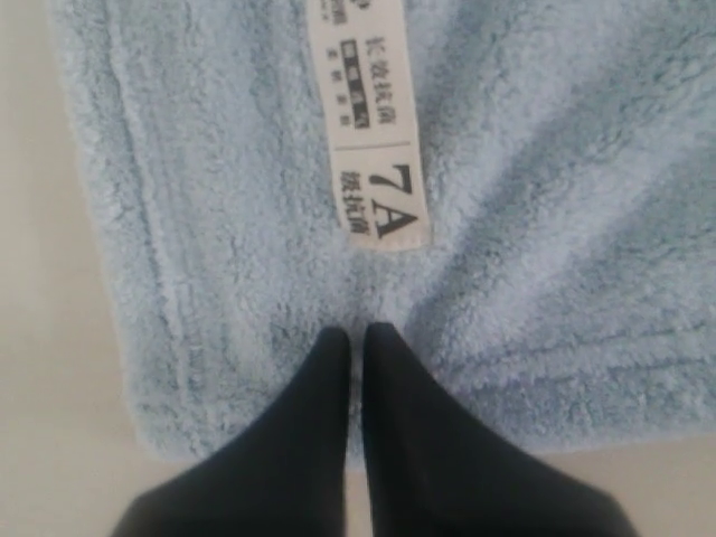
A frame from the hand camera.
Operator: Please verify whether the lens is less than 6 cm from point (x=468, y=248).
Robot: nope
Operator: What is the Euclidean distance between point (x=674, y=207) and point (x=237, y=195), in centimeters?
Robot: I get 9.5 cm.
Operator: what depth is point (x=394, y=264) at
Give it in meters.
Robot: It's 0.126 m away.
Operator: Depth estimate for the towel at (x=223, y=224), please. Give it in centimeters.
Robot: The towel at (x=223, y=224) sits about 13.2 cm away.
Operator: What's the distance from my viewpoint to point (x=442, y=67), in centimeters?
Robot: Close to 11.5 cm.
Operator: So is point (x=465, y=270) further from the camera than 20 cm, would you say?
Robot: nope
